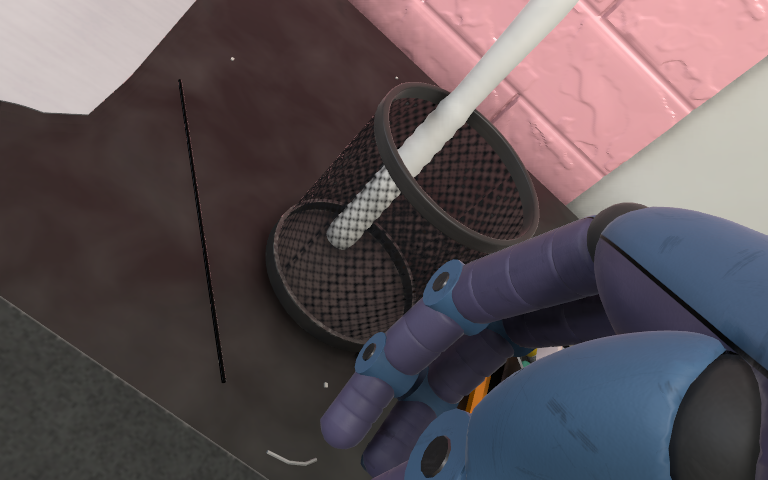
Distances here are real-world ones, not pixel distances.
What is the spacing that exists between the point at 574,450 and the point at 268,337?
203 millimetres

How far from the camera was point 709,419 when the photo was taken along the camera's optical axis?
7.7cm

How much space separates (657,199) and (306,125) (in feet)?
0.945

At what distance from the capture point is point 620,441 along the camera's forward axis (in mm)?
83

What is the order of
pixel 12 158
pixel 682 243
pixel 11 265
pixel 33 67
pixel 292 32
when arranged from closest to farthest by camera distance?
pixel 682 243 < pixel 11 265 < pixel 12 158 < pixel 33 67 < pixel 292 32

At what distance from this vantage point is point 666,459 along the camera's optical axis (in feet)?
0.261

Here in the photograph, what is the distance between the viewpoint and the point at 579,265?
13.7 centimetres

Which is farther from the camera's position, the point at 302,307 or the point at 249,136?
the point at 249,136

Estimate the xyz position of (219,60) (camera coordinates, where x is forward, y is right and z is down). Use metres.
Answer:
(0.356, -0.092, -0.100)

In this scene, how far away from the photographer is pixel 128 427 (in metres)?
0.221

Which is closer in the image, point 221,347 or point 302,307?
point 221,347

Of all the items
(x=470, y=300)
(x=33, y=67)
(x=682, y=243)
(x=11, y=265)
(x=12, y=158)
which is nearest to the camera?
(x=682, y=243)

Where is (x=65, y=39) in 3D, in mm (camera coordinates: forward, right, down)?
(298, -149, -94)

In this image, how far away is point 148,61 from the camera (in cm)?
32.3

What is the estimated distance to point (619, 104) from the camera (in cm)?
46.0

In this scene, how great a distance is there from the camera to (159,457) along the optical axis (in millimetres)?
221

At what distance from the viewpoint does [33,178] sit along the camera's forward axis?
0.251 metres

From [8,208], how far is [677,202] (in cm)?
44.5

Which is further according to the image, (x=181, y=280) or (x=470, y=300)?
(x=181, y=280)

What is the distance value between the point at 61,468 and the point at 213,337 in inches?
2.92

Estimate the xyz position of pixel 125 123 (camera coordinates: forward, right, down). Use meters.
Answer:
(0.293, -0.119, -0.053)

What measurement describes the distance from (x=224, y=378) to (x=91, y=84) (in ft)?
0.493

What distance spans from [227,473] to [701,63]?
0.388 m
